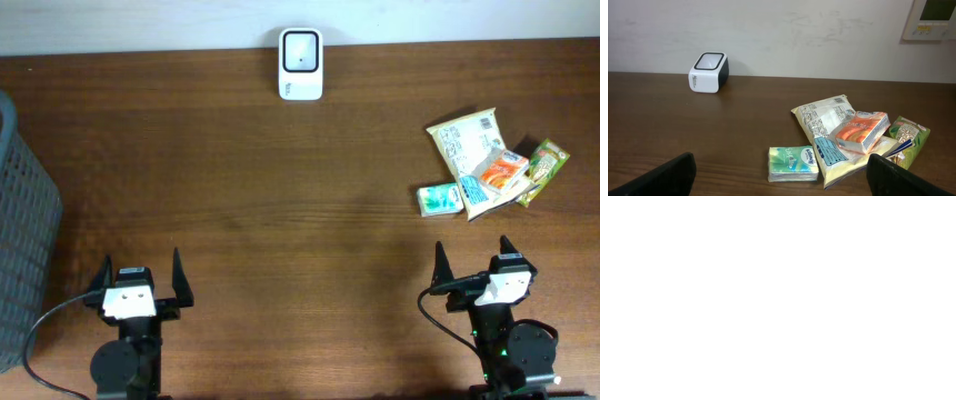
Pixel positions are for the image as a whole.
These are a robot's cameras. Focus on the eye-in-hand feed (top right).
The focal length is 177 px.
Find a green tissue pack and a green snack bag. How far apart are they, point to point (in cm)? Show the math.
Green tissue pack: pixel (793, 164), depth ≈ 26.1 cm
Green snack bag: pixel (908, 138), depth ≈ 28.5 cm
Offset across the image ≈ 19.2 cm
Depth offset = 28.5 − 26.1 = 2.4 cm
Total distance = √(offset across the image² + depth offset²) = √(19.2² + 2.4²) = 19.3 cm
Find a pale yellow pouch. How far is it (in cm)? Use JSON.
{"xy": [828, 126], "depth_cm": 32.2}
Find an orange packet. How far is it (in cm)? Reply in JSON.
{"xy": [862, 130], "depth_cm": 25.9}
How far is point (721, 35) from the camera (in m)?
0.58
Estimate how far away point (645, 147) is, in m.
0.33
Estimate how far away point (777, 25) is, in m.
0.55
